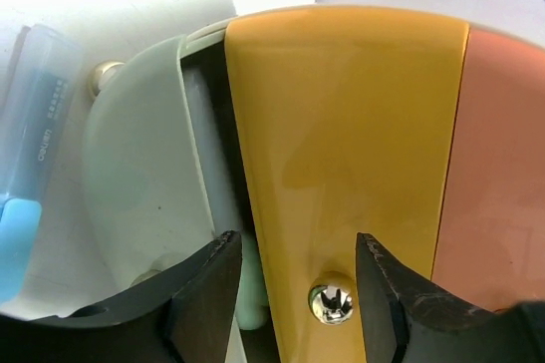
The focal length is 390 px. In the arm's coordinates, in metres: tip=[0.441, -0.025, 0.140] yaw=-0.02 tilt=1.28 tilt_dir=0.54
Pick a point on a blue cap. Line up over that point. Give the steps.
Blue cap: at (21, 213)
Where the gripper would land: (59, 201)
Offset right in the picture ≈ -0.028 m
Offset up in the picture ≈ 0.005 m (measured in the arm's xy plane; from this camera angle, the point appears below the landing spot)
Picture right, in the arm's axes = (cos(yaw), sin(yaw)) = (cos(-0.02), sin(-0.02)) = (1.000, -0.020)
Picture up, in the arm's axes = (-sin(yaw), cos(yaw)) = (0.020, 1.000)
Move = offset right × picture right + offset up × picture up = -0.028 × (1.000, -0.020) + 0.005 × (0.020, 1.000) = (-0.028, 0.006) m
Target = tip + move = (0.441, -0.025) + (-0.028, 0.006) = (0.413, -0.019) m
Length of the move = √((-0.028)² + 0.006²) = 0.029 m
Lined up before moving (within 0.02 m)? 0.029 ≥ 0.02, so no
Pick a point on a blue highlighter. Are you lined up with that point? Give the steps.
Blue highlighter: at (34, 113)
Where the gripper would land: (59, 201)
Offset right in the picture ≈ -0.010 m
Offset up in the picture ≈ 0.045 m
Picture right, in the arm's axes = (cos(yaw), sin(yaw)) = (cos(-0.02), sin(-0.02)) = (1.000, -0.020)
Picture up, in the arm's axes = (-sin(yaw), cos(yaw)) = (0.020, 1.000)
Move = offset right × picture right + offset up × picture up = -0.010 × (1.000, -0.020) + 0.045 × (0.020, 1.000) = (-0.009, 0.045) m
Target = tip + move = (0.441, -0.025) + (-0.009, 0.045) = (0.432, 0.020) m
Length of the move = √((-0.009)² + 0.045²) = 0.046 m
Lined up (within 0.02 m)? 0.046 ≥ 0.02, so no
